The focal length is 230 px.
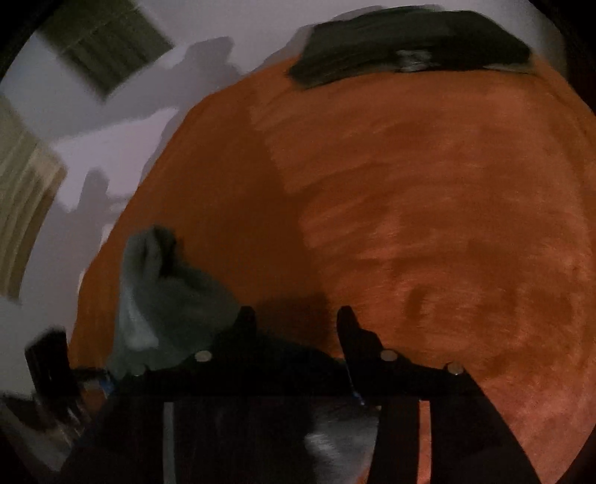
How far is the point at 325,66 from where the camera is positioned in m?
0.334

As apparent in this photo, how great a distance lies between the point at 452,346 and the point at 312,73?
18.96 inches

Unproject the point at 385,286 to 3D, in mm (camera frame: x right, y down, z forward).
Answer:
(68, 28, 167)

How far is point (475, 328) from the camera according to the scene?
0.399 ft

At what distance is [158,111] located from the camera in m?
0.813

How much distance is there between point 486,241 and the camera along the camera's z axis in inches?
5.49

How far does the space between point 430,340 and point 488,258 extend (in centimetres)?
8.0

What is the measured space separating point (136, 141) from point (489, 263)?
3.982 ft

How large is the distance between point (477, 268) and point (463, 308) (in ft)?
0.108

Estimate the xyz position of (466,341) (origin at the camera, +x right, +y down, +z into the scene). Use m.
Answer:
(0.122, 0.066, 0.122)

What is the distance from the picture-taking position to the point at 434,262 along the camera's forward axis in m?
0.157

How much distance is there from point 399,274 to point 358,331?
3.47 inches

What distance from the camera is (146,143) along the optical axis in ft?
2.691

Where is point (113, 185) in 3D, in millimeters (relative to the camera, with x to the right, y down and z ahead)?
(-820, -285, 748)

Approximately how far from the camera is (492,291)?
124 millimetres

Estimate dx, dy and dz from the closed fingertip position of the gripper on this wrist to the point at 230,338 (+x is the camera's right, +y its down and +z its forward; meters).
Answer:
(-0.031, 0.003, -0.035)

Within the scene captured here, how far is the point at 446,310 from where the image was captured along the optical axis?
138 millimetres

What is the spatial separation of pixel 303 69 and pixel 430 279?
1.488 feet

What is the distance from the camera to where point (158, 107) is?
80.9cm
